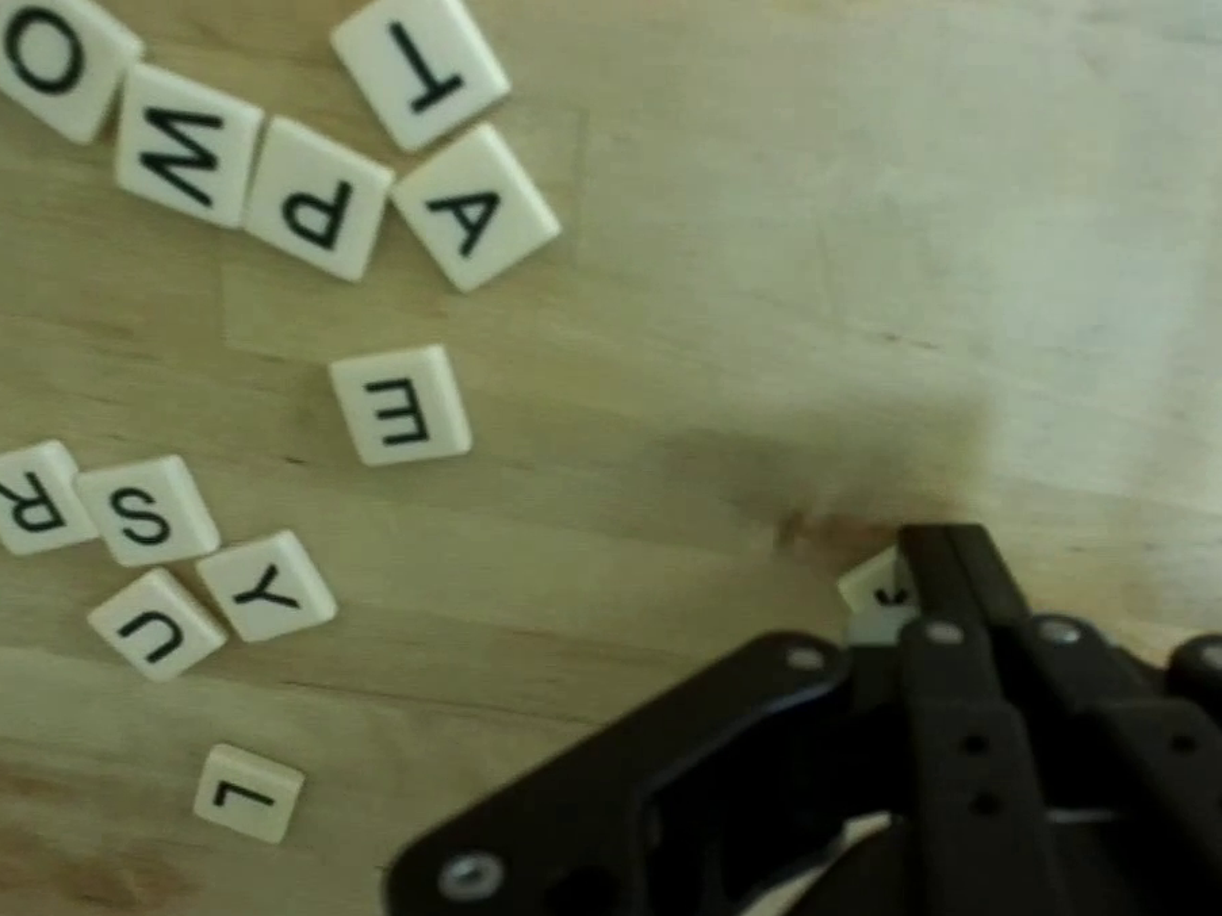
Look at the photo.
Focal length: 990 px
The tile @ (471, 204) measures 0.019 m across.
The depth at the tile @ (471, 204) is 0.147 m.
